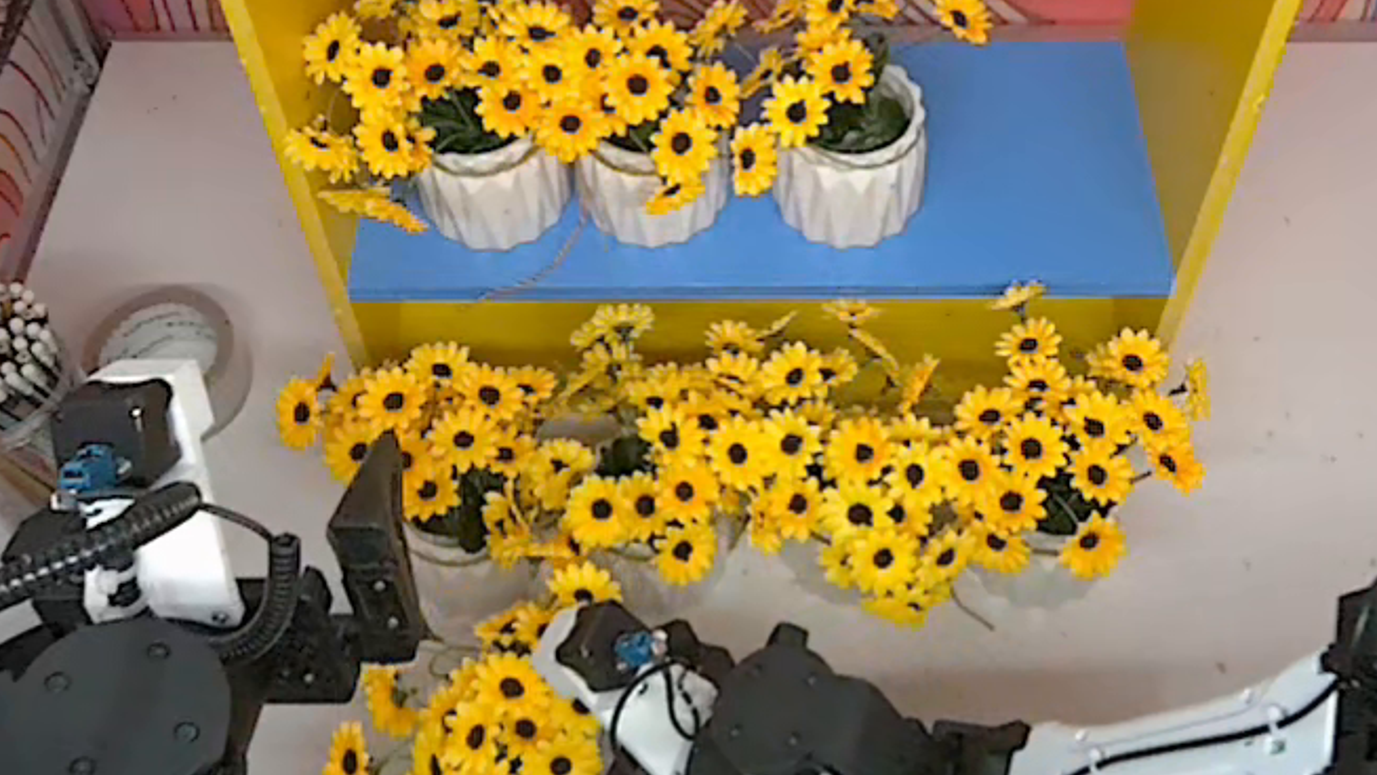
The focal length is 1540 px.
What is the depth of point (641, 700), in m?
0.687
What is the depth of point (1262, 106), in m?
0.784
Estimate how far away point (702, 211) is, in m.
0.907
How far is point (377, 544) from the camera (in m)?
0.545
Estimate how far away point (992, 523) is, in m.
0.829
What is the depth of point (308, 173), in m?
0.817
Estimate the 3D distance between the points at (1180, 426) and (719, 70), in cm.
31.2
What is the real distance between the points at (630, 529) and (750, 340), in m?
0.147
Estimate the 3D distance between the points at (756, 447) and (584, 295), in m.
0.149
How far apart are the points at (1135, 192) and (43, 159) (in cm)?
82.8
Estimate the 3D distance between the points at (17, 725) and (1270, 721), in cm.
39.3
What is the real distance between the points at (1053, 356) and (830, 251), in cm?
14.9
